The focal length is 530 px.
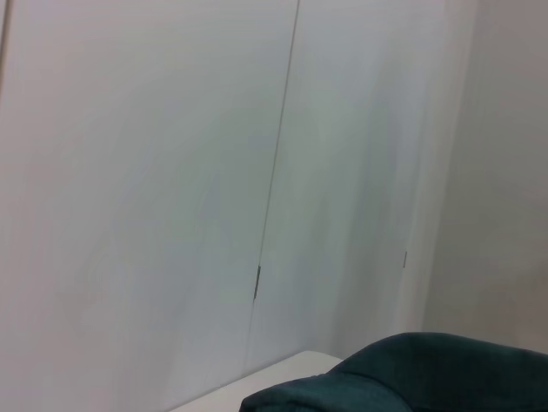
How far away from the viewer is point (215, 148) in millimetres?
554

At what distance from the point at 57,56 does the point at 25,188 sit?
3.77 inches

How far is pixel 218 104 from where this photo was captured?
0.546m

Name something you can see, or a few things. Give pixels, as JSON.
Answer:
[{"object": "blue bag", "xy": [415, 380]}]

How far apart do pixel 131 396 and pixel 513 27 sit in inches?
59.63

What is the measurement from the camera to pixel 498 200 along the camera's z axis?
1.556 m

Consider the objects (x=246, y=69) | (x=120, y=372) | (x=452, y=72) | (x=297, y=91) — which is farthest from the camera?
(x=452, y=72)

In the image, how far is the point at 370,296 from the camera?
3.647 feet

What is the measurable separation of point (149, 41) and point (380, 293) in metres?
0.867

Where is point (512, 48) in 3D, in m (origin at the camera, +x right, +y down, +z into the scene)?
(0.692, -0.457, 1.560)

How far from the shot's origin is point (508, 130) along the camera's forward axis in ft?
5.099

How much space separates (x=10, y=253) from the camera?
1.210 ft

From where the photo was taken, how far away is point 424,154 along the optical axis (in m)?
1.311

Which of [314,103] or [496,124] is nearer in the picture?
[314,103]

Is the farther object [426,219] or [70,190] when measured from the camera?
[426,219]

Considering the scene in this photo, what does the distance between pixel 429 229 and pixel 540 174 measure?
344 mm

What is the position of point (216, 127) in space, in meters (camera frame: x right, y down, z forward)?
(-0.060, -0.081, 0.549)

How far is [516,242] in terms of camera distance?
1.525 m
